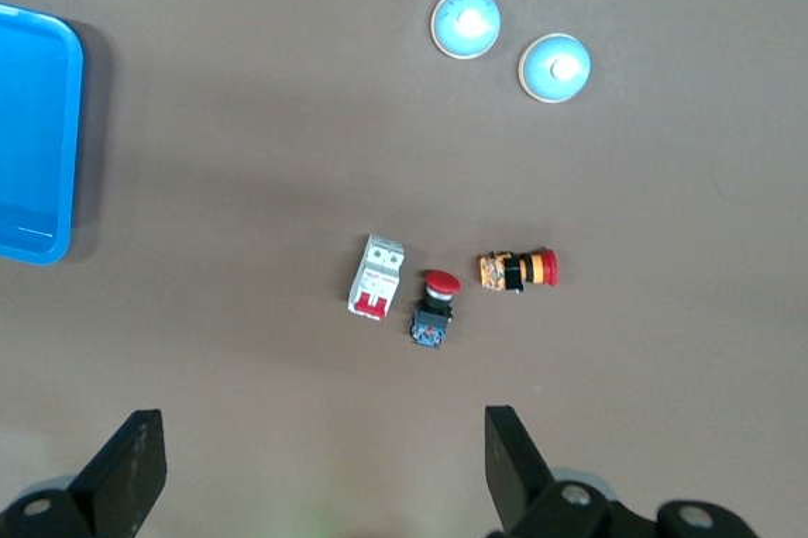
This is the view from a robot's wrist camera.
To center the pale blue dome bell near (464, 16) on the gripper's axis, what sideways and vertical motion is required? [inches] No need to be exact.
4 right, then 8 up

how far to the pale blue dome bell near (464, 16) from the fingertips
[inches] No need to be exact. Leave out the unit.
16

